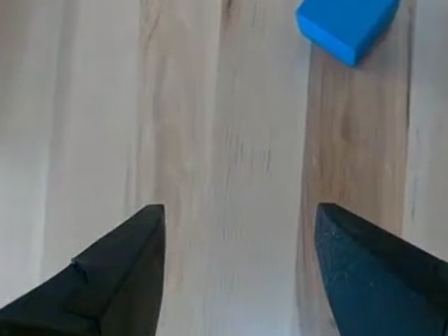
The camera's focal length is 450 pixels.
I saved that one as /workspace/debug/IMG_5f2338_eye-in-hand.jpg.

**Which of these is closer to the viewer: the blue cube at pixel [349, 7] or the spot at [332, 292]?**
the spot at [332, 292]

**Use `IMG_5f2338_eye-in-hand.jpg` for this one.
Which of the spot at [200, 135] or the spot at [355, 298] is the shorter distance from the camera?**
the spot at [355, 298]

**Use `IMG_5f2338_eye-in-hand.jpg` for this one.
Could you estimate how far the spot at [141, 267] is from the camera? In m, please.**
0.080 m

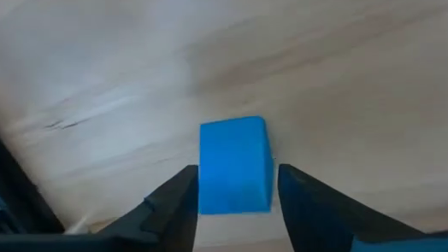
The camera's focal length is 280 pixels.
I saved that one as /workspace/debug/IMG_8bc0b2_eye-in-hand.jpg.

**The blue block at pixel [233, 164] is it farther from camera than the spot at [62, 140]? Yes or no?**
no

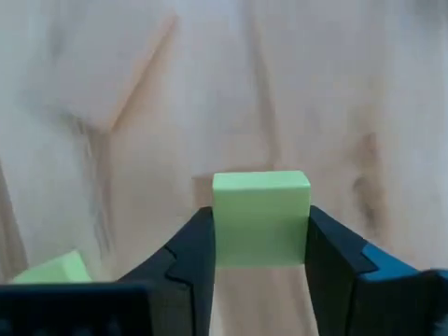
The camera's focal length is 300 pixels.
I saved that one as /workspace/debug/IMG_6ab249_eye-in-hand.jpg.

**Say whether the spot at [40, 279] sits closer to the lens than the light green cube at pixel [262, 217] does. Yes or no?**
no

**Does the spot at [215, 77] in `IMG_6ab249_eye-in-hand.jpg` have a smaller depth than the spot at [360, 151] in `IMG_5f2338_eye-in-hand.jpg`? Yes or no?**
yes

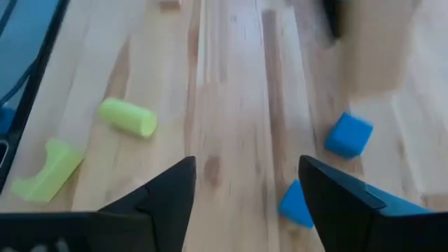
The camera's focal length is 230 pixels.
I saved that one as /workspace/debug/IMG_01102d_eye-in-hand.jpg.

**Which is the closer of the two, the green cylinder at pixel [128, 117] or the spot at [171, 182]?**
the spot at [171, 182]

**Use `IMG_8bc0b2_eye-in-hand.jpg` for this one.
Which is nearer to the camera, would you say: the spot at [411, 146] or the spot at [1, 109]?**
the spot at [411, 146]

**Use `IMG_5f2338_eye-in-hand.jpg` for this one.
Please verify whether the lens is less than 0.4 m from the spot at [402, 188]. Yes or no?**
yes

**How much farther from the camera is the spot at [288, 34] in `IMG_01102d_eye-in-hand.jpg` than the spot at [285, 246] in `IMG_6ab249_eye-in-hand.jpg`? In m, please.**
0.198 m

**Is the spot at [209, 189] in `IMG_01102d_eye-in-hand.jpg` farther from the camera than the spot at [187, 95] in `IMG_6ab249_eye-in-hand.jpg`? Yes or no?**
yes

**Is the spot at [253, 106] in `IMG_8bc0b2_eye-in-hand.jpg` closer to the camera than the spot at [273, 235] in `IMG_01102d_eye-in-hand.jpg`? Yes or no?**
yes

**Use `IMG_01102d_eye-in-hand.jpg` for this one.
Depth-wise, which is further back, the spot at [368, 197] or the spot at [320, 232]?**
the spot at [320, 232]

